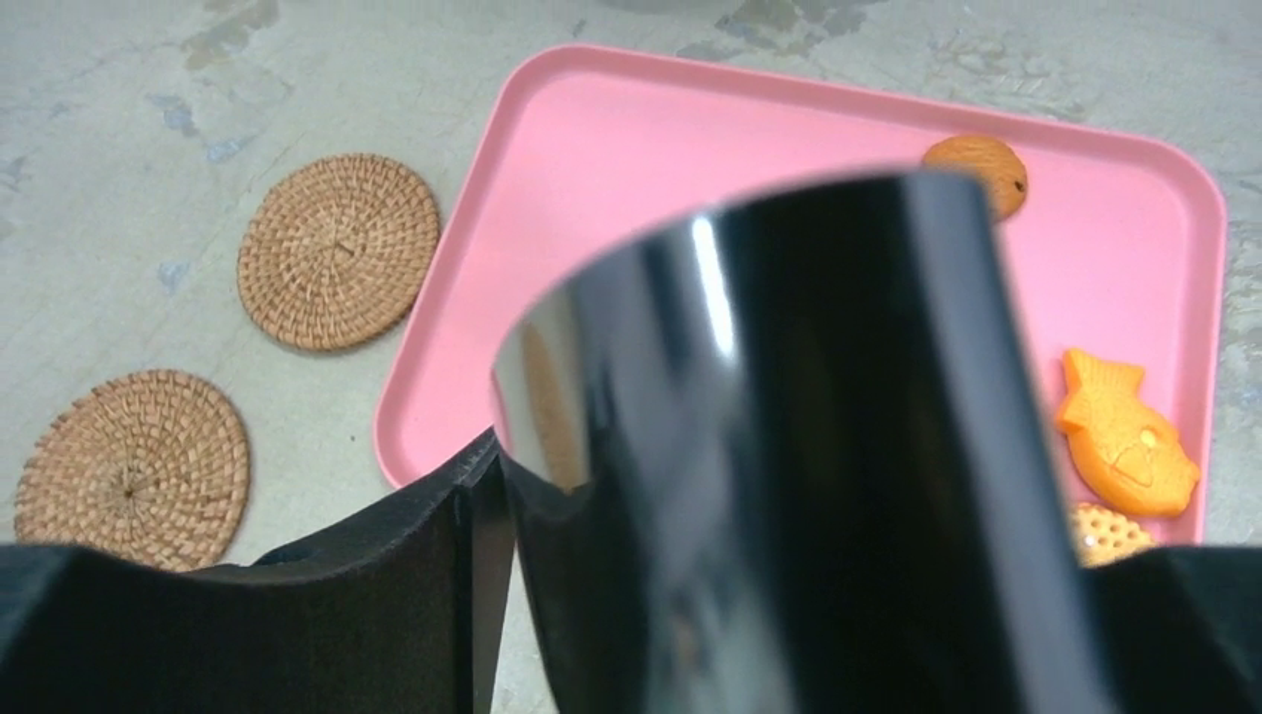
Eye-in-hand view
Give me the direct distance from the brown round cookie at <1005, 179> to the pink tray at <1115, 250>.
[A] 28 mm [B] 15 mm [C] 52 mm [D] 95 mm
C

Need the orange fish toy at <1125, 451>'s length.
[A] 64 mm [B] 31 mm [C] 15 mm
A

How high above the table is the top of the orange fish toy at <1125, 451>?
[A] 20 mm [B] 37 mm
A

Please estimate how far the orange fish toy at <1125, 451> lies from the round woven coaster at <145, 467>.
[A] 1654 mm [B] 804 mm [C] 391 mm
C

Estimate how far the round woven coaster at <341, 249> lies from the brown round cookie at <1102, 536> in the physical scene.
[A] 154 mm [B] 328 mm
B

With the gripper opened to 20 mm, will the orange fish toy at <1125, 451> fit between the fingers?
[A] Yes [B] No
B

